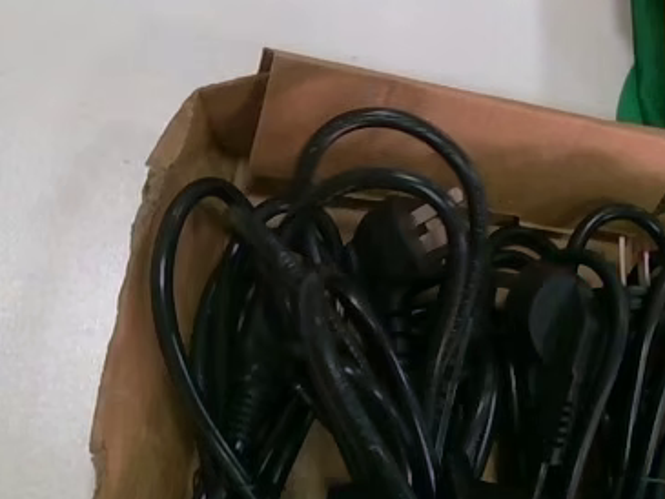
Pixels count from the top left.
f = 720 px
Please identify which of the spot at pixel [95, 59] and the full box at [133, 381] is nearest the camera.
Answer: full box at [133, 381]
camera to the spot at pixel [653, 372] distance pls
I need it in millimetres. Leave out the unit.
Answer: 250
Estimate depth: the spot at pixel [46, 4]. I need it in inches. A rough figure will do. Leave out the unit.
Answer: 12
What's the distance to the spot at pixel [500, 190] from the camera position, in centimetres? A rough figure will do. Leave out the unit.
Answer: 28
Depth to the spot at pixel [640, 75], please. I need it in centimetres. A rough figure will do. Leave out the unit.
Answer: 34
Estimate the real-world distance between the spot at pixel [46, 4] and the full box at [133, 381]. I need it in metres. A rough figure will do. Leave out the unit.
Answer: 0.17
